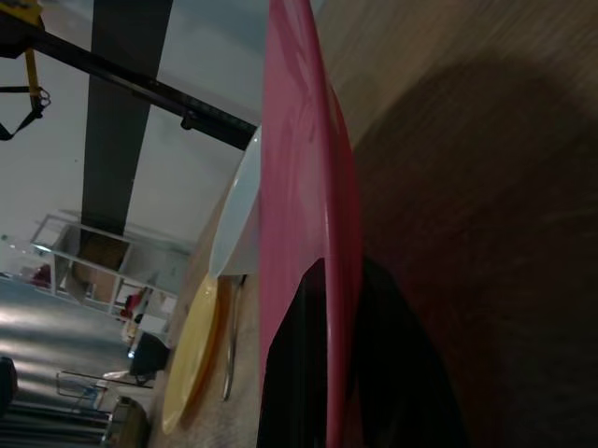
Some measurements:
Prompt: What distance is pixel [482, 29] from the camera at? Use millimetres. Just the number.
Response: 160

Prompt: how far is pixel [540, 396] from pixel [425, 241] in real life
Use millimetres. Just the number.
Response: 60

Prompt: What's the distance from my viewpoint to pixel [391, 163]? Use millimetres. Just the number.
Response: 184

